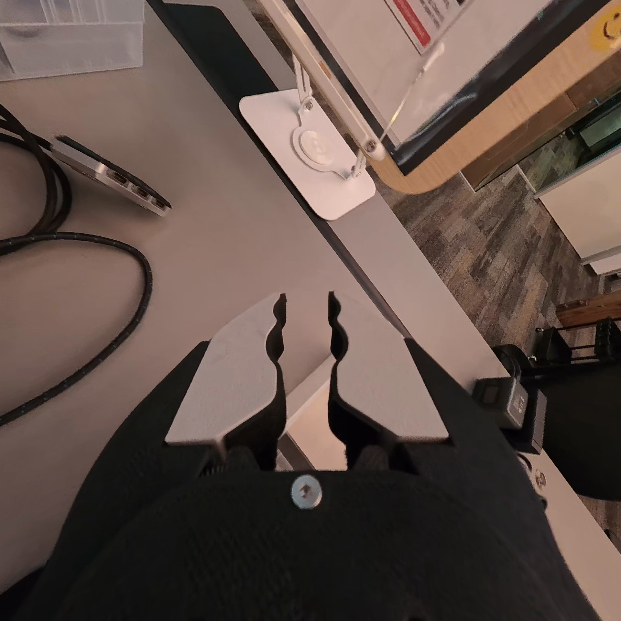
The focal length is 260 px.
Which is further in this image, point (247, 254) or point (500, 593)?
point (247, 254)

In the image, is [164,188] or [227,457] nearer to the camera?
[227,457]

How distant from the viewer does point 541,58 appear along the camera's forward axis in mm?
212

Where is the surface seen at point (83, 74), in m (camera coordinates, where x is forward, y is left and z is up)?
(0.298, 0.259, 0.270)

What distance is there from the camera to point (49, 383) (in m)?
0.216

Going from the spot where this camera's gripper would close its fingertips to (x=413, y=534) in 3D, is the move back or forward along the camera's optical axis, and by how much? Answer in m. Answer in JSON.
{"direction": "back", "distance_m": 0.100}

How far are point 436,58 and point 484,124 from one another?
0.074m

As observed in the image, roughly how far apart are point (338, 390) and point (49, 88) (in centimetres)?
43.6

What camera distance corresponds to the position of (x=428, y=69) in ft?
0.799

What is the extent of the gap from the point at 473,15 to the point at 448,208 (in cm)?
210.5

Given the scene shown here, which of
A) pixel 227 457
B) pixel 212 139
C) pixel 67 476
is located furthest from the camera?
pixel 212 139

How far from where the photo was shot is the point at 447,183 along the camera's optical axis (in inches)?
83.54

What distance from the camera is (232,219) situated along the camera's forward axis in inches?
13.19

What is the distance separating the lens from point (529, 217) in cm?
272.4

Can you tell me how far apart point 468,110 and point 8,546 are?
1.671 ft

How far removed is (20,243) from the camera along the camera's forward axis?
21.6cm

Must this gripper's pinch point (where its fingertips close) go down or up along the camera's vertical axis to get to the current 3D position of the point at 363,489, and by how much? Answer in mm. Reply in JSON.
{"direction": "down", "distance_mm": 42}

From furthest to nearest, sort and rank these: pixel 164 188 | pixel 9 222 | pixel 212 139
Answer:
pixel 212 139 > pixel 164 188 > pixel 9 222

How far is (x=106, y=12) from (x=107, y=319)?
1.013 feet

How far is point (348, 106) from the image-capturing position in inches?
10.81

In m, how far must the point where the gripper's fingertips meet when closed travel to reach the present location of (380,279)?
0.310

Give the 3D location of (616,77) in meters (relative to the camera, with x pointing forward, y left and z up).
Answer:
(1.511, -1.775, 1.350)

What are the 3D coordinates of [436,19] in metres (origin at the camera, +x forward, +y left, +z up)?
(0.228, -0.110, 0.254)

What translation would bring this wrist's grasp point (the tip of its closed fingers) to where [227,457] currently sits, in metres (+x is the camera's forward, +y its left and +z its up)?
(-0.086, 0.018, -0.041)

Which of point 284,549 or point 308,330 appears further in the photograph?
point 308,330

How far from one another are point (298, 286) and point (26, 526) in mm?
315

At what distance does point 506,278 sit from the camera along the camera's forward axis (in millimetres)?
2117
